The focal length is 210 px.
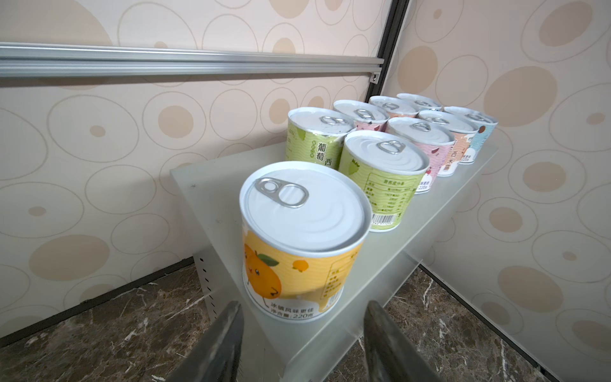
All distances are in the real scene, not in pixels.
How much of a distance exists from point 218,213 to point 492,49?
1.983ft

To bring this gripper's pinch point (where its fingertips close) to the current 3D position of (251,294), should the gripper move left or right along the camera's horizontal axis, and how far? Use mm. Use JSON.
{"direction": "left", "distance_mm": 32}

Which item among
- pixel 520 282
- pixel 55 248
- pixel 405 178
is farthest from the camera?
pixel 520 282

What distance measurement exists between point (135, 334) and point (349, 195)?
1.696 ft

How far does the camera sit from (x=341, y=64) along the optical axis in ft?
1.70

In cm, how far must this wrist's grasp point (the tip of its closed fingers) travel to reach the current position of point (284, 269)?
1.9

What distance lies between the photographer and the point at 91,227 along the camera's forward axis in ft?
1.33

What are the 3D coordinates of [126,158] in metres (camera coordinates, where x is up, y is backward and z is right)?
(0.054, -0.380, -0.314)

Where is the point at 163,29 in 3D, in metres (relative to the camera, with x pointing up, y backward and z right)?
(0.226, -0.319, -0.208)

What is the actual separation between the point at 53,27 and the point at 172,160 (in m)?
0.22

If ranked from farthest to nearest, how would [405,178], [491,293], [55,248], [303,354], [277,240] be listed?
[491,293] > [55,248] > [405,178] > [303,354] > [277,240]

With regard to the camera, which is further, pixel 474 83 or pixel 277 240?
pixel 474 83

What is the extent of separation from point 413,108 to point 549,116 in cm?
30.5

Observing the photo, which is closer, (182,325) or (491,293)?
(182,325)

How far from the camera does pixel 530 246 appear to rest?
473 millimetres

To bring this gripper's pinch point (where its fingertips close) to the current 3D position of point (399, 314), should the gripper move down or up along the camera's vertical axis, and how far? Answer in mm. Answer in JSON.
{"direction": "down", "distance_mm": 222}

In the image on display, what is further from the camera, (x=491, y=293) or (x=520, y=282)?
(x=491, y=293)

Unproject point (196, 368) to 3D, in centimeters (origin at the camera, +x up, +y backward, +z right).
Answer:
(-4.7, -6.0, -3.0)

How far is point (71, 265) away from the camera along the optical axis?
41.4 centimetres

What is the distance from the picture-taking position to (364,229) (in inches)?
4.33

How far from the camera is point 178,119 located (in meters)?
0.40

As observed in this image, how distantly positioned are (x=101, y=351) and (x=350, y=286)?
50.3 centimetres

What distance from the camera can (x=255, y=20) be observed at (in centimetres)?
38.4

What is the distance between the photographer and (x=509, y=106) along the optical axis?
44.3 cm

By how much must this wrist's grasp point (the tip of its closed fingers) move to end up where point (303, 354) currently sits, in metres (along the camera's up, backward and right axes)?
(-0.040, -0.033, 0.001)

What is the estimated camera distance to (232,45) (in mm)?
384

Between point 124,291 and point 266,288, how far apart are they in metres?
0.55
